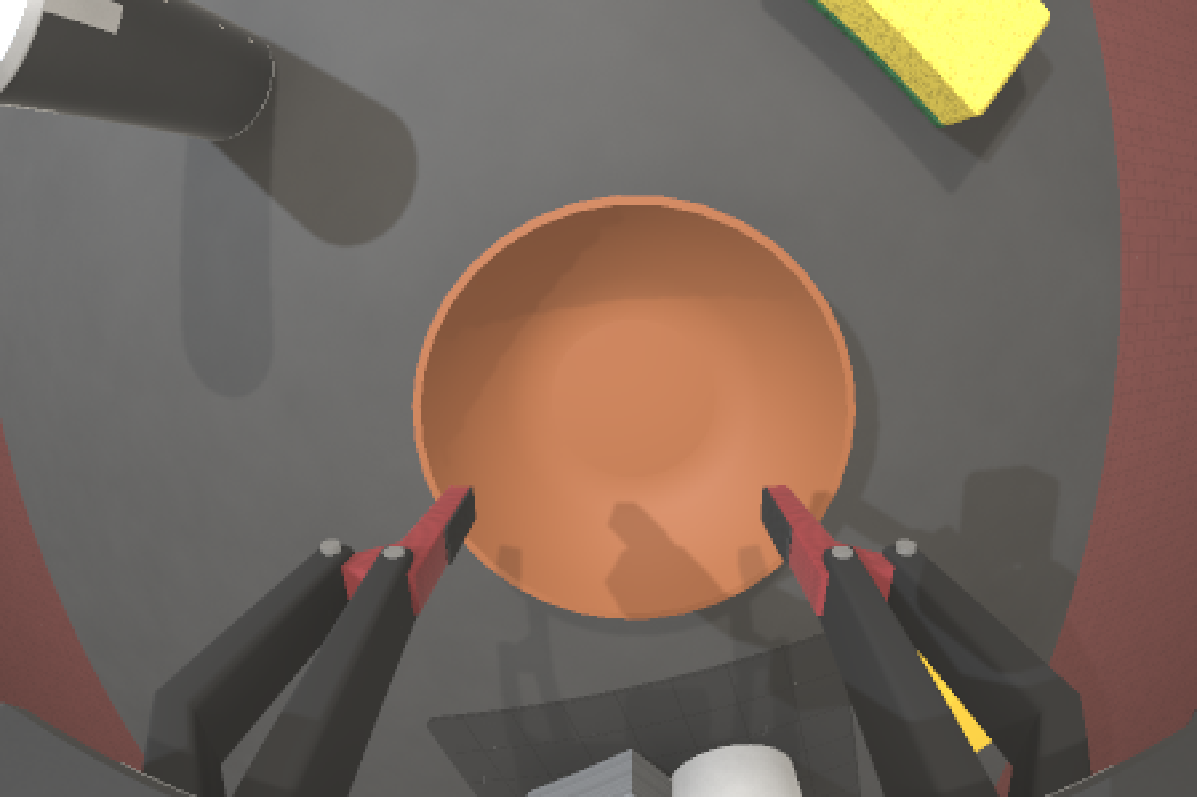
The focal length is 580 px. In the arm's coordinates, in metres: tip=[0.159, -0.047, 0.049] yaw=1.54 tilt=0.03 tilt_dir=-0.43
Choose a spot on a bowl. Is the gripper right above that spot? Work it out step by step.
Bowl: at (633, 403)
Going straight down, the gripper lands at: (620, 424)
Error right in the picture ≈ 0.006 m
Error up in the picture ≈ 0.009 m
Picture right, in the arm's axes = (cos(yaw), sin(yaw)) = (cos(1.54), sin(1.54)) = (0.031, 1.000)
Picture up, in the arm's axes = (-sin(yaw), cos(yaw)) = (-1.000, 0.031)
Move = error right · picture right + error up · picture up = 0.006 · (0.031, 1.000) + 0.009 · (-1.000, 0.031) = (-0.009, 0.006) m
Goal = tip + move = (0.159, -0.047) + (-0.009, 0.006) = (0.150, -0.041) m
Distance to move = √((-0.009)² + 0.006²) = 0.011 m
Lined up (within 0.02 m)? 0.011 < 0.02, so yes
